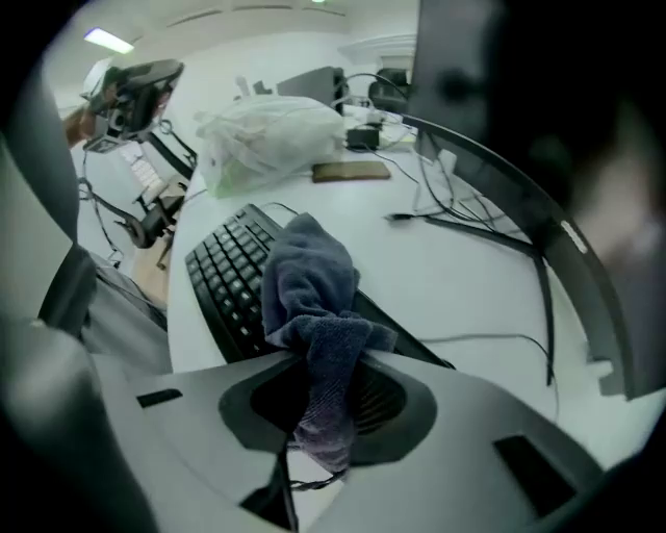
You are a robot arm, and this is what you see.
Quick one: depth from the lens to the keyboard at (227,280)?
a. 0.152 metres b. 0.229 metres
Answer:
a
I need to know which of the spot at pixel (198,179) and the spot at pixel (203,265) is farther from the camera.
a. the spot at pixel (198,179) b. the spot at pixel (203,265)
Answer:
a
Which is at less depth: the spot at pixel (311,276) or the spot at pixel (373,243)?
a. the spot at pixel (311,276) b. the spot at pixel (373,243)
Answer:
a
